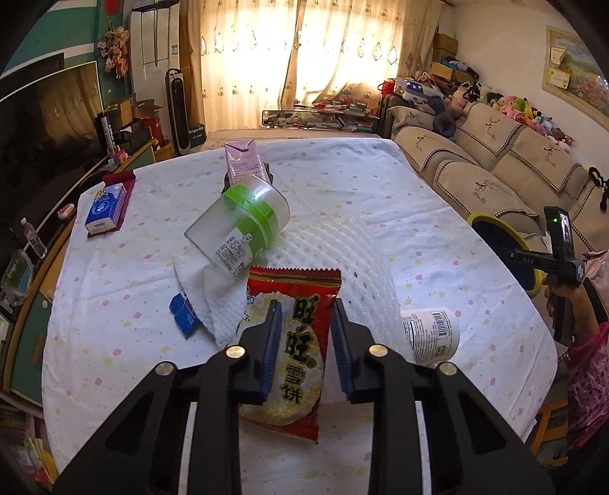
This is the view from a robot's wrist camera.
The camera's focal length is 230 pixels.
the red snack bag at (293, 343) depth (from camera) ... 103 millimeters.
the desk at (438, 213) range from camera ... 316 millimeters.
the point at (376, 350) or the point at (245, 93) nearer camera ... The point at (376, 350).
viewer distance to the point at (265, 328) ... 90 millimeters.
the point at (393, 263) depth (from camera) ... 240 millimeters.
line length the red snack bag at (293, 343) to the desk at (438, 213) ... 319 millimeters.
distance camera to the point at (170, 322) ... 175 millimeters.
